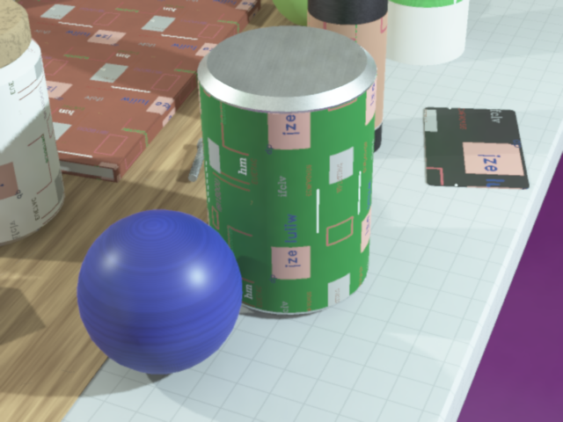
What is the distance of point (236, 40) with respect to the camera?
420 mm

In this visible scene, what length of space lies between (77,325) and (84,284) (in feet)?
0.190

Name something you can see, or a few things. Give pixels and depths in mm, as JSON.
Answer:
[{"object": "ball", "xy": [159, 291], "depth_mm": 369}, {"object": "can", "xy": [290, 163], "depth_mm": 389}]

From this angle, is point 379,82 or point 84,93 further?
point 84,93

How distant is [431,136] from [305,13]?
0.149 meters

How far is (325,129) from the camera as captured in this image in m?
0.384

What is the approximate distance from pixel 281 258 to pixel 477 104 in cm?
23.2

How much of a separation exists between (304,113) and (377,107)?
16.7 centimetres

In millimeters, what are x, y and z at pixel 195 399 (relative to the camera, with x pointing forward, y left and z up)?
(398, 35, -76)

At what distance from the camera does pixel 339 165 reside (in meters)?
0.398

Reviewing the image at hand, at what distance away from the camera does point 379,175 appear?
534mm

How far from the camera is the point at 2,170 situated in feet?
1.502

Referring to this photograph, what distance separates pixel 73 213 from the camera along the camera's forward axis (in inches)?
19.99

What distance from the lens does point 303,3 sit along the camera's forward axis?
656 millimetres

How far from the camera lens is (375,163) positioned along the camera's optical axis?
0.543m

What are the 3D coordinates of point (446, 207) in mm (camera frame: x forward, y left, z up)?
(508, -85, 2)

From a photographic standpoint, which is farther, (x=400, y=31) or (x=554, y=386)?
(x=554, y=386)

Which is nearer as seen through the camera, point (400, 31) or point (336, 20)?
point (336, 20)
